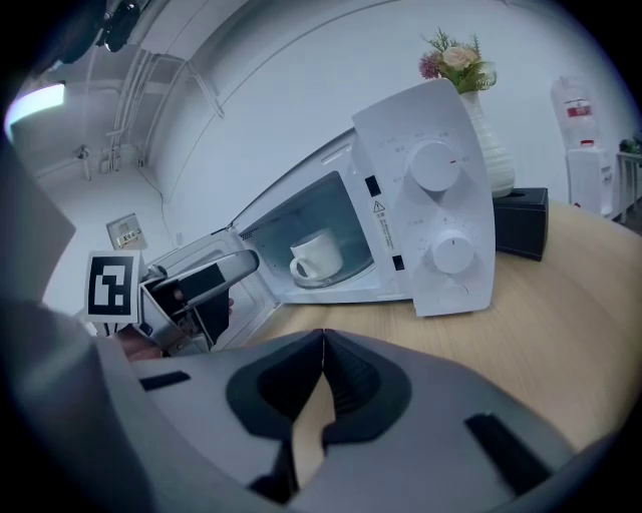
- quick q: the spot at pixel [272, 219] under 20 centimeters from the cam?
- no
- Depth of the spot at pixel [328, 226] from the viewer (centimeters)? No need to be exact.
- 52 centimeters
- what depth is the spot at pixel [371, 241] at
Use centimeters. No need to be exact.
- 20 centimeters
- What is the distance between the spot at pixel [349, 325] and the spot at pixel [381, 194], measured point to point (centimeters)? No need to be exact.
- 21 centimeters
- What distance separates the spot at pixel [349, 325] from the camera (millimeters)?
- 249 millimeters
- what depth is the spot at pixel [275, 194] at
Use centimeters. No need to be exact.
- 23 centimeters
